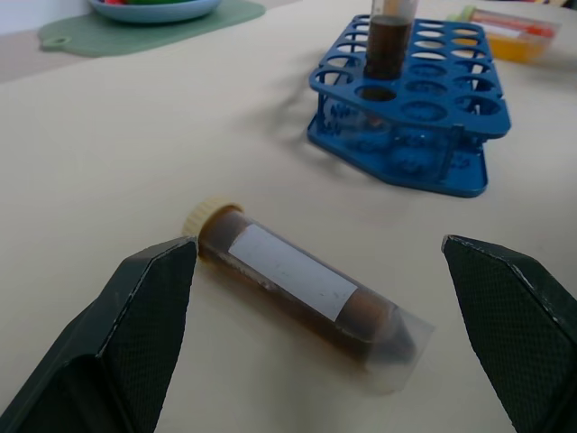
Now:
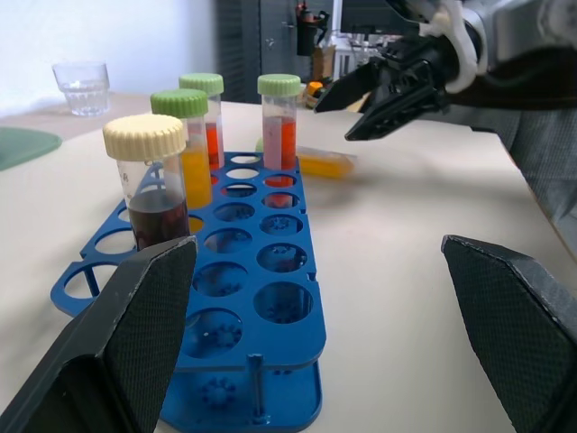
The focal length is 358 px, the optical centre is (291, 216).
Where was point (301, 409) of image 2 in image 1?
[470, 187]
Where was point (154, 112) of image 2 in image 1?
out of view
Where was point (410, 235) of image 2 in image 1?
out of view
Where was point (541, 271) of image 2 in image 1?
on the gripper
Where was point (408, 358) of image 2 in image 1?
[567, 183]
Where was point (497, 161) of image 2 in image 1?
out of view
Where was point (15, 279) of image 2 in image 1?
[255, 92]
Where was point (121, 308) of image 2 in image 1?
on the gripper
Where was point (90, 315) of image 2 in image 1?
on the gripper
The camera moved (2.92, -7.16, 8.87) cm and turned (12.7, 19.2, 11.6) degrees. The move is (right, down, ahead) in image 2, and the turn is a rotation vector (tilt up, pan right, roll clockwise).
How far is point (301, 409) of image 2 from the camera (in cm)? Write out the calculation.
Match in image 1: (470, 187)
Lens distortion: small
Corrected for the turn = (470, 187) rotated by (-12.7, -19.2, -11.6) degrees = (337, 245)
Disparity in y = 245 - 409 = -164 px
Pixels from centre = 245 - 216 = 29 px
Depth = (focal length * move down - pixels from centre * move ahead) / disparity = (358 * (-7.16) - 29 * 8.87) / (-164) = (-2563.28 - 257.23) / (-164) = -2820.51 / (-164) = 17.2 cm
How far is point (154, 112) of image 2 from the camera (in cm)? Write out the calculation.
Match in image 1: out of view, so can't triangulate
Depth ≈ 22.4 cm
